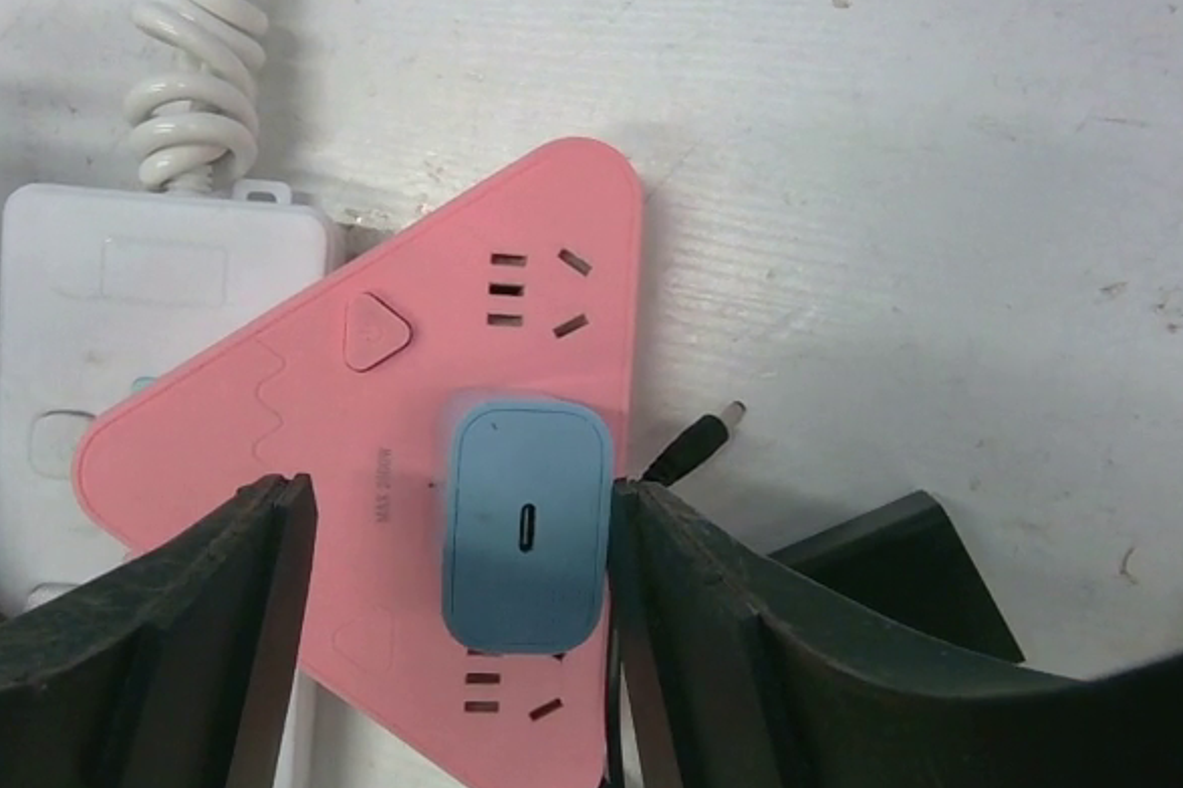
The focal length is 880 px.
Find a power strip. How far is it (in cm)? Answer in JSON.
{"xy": [138, 271], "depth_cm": 20.3}
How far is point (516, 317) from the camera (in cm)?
17.9
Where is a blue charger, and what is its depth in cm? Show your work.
Pixel: (531, 446)
Endpoints: (521, 651), (534, 400)
Span in pixels = sqrt((534 - 521)^2 + (651 - 400)^2) = 251 px
True span: about 4.4 cm
Depth = focal length * true span / span in pixels = 880 * 4.4 / 251 = 15.4 cm
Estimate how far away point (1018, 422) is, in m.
0.19
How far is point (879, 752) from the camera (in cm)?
5.4
